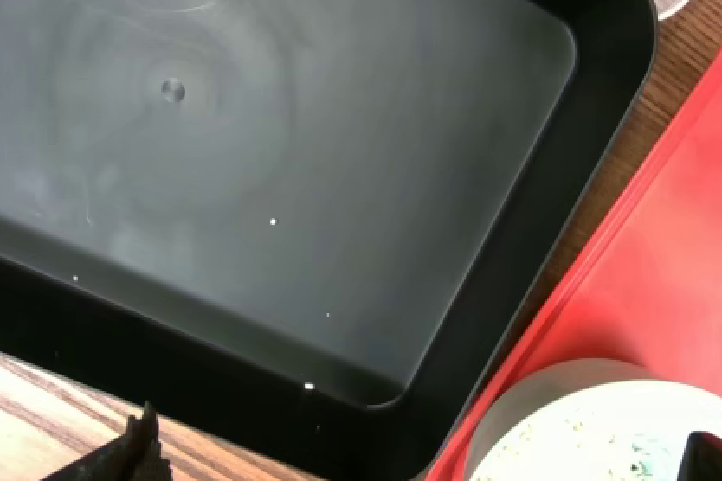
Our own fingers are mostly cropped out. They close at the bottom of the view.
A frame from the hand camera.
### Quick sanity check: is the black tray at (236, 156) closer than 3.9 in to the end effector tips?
No

